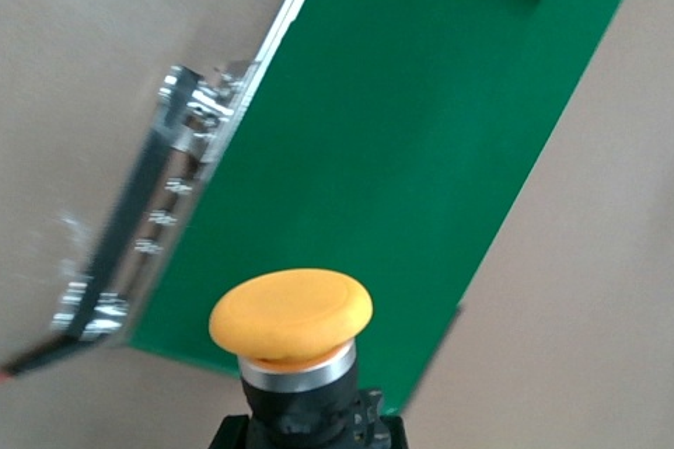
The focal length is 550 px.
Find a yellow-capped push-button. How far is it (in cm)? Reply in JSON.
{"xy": [285, 319], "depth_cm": 12.4}
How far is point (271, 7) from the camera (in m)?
0.281
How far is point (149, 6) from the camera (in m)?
0.259
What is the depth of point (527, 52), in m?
0.262
